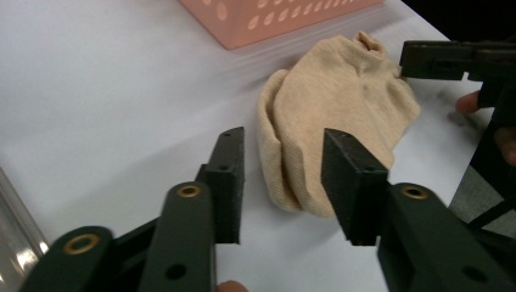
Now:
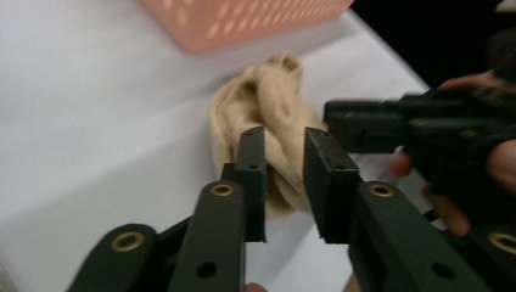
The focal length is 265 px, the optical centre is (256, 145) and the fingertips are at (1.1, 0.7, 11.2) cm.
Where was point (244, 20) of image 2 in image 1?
[284, 9]
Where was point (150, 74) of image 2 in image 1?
[192, 73]
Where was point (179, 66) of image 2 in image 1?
[221, 62]
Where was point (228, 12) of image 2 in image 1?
[268, 2]
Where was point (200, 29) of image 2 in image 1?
[240, 23]
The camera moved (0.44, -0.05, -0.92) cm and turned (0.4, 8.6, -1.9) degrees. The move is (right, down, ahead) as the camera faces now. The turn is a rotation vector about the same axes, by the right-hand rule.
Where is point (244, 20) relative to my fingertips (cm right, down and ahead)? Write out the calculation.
In image 1: (284, 9)
Lens distortion: small
With the camera's turn undone = (284, 9) rotated by (-0.4, -8.6, 1.9) degrees = (249, 12)
Parallax in y = 12 − 20 = -8 px, too small to triangulate
Depth by eye ≈ 18.4 cm
Right of the camera = (x − centre x) × depth ÷ focal length = (244 − 256) × 18.4 ÷ 265 = -0.8 cm
Down from the camera = (y − centre y) × depth ÷ focal length = (20 − 145) × 18.4 ÷ 265 = -8.7 cm
From the fingertips = (right, down, depth) − fingertips = (-0.8, -8.7, 18.4) − (1.1, 0.7, 11.2) = (-1.9, -9.4, 7.2) cm
Between the fingers? no
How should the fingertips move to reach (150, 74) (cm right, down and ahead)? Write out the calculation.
In image 1: (192, 73)
Lens distortion: small
With the camera's turn undone = (192, 73) rotated by (-0.4, -8.6, 1.9) degrees = (151, 69)
Parallax in y = 69 − 74 = -5 px, too small to triangulate
Depth by eye ≈ 15.3 cm
Right of the camera = (x − centre x) × depth ÷ focal length = (150 − 256) × 15.3 ÷ 265 = -6.1 cm
Down from the camera = (y − centre y) × depth ÷ focal length = (74 − 145) × 15.3 ÷ 265 = -4.1 cm
From the fingertips = (right, down, depth) − fingertips = (-6.1, -4.1, 15.3) − (1.1, 0.7, 11.2) = (-7.2, -4.8, 4.1) cm
Between the fingers? no
